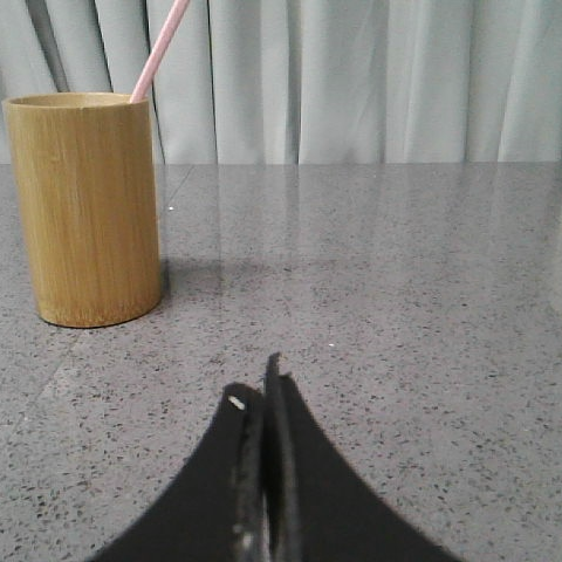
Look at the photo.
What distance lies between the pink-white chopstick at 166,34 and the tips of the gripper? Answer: Roughly 28 centimeters.
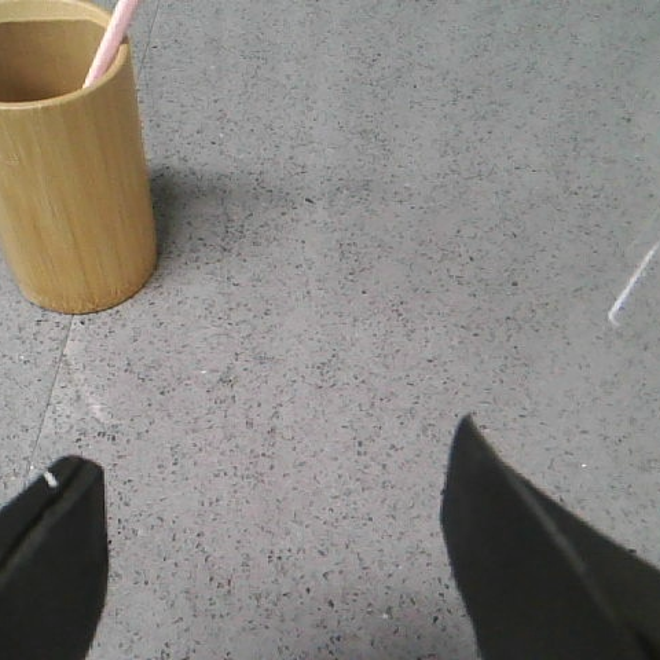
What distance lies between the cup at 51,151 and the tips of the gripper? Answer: Roughly 20 centimeters.
